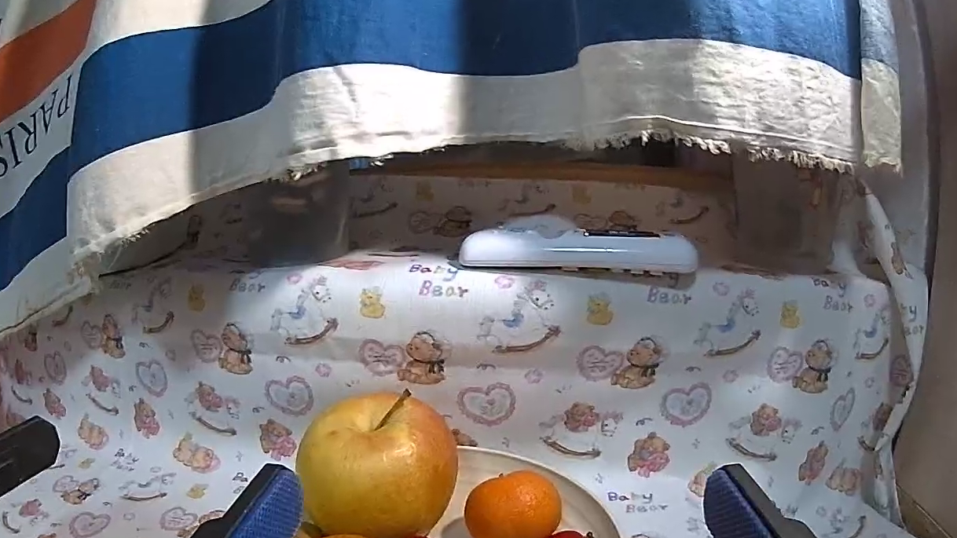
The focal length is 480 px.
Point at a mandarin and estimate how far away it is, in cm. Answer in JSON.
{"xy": [511, 511], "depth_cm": 22.3}
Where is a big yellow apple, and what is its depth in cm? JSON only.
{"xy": [376, 462], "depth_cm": 21.2}
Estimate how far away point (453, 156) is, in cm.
40.6
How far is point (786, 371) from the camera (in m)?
0.287
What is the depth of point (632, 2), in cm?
19.3
